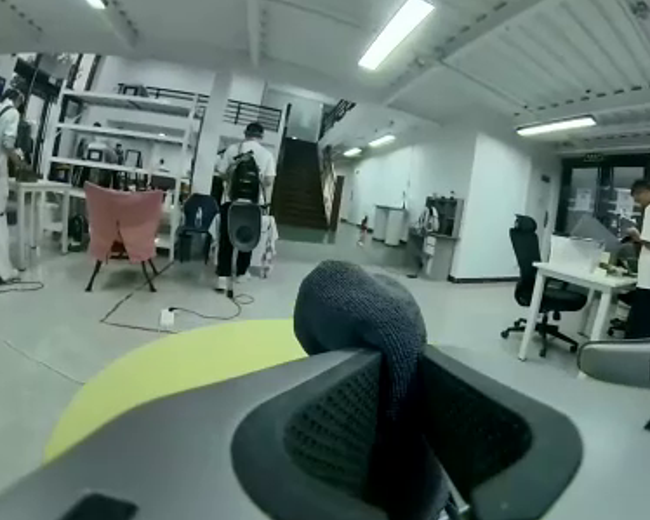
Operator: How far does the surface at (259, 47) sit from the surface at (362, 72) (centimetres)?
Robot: ~145.5 cm
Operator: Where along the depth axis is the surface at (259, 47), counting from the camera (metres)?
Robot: ~2.835 m
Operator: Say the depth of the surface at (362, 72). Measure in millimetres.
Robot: ~3180 mm
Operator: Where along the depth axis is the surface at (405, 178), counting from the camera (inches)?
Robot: ~199.7 in
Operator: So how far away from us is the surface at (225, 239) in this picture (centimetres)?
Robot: ~267.9 cm
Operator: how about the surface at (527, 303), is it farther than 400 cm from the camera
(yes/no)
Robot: no
